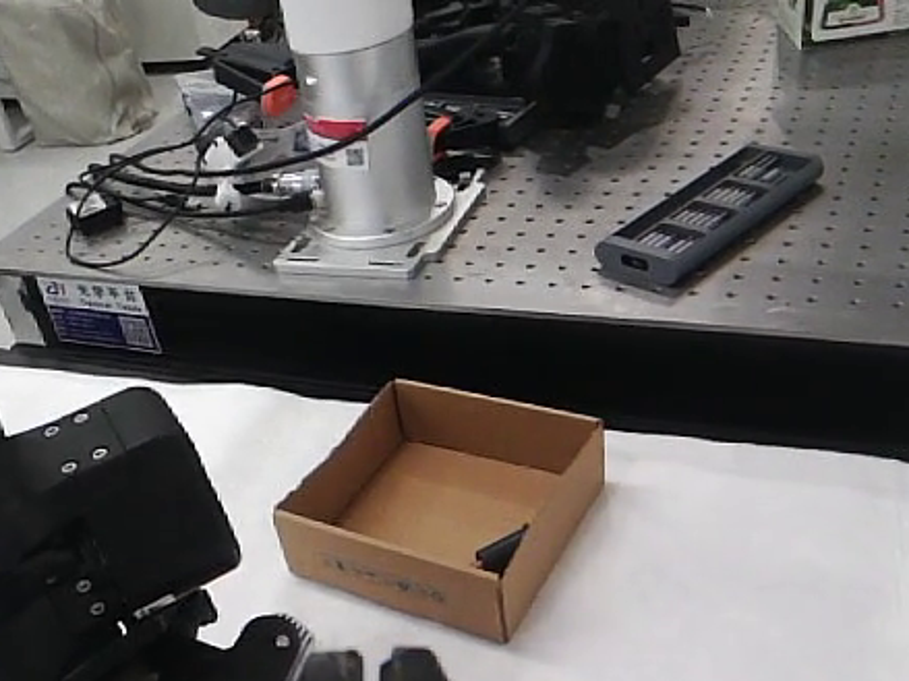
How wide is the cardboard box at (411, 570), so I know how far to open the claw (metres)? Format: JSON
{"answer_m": 0.158}
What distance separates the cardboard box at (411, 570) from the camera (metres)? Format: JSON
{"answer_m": 0.550}
